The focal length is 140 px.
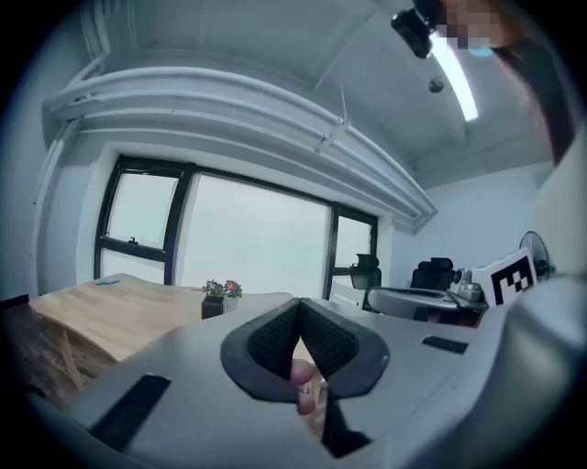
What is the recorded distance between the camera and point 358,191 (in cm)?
156.9

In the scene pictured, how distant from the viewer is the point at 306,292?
153.7 centimetres

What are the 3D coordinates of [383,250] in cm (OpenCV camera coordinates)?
(132.3, 27.5, 186.5)

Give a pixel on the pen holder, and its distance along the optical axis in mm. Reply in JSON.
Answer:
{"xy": [212, 305], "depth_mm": 455}

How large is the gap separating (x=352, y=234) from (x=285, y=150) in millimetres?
1392

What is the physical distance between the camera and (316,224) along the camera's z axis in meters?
1.67

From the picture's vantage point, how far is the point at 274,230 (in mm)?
1451

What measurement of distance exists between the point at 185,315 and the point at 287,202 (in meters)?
1.34

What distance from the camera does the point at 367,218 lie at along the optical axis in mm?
1966

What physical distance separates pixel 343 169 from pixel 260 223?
1.06 m

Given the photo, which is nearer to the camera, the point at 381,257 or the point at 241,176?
the point at 241,176

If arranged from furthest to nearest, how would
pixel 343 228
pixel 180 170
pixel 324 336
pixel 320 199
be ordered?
pixel 343 228
pixel 320 199
pixel 180 170
pixel 324 336

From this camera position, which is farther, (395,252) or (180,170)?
(395,252)

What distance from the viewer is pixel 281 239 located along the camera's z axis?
147.0 centimetres

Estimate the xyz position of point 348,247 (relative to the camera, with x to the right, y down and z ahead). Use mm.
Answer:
(718, 213, 1821)

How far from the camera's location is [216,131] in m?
0.94

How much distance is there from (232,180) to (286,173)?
57.5 cm

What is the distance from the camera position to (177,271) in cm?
102.0
